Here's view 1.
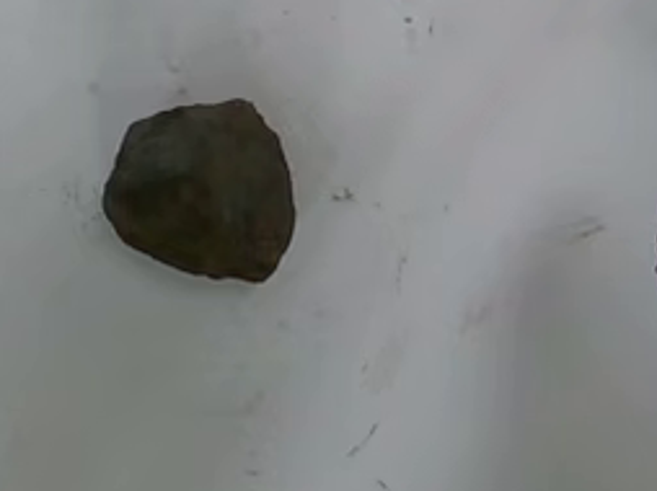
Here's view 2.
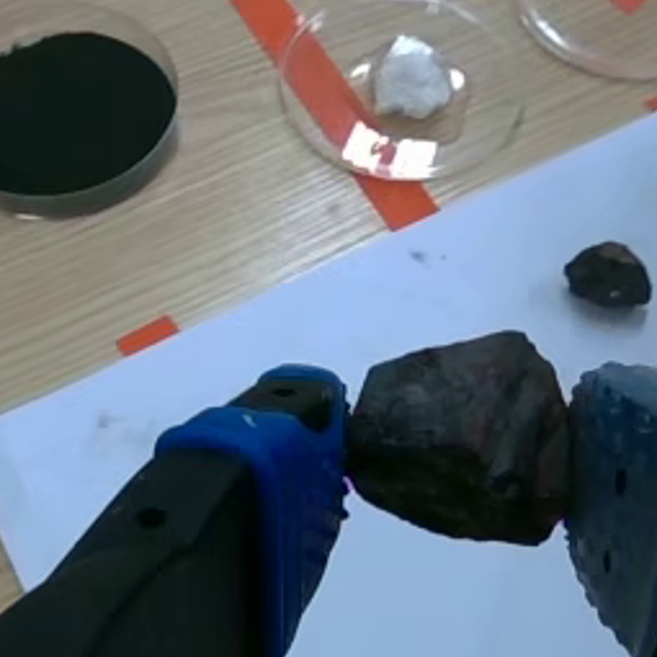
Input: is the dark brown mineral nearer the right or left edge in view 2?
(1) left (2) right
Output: (2) right
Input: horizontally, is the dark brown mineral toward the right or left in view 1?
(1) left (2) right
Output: (1) left
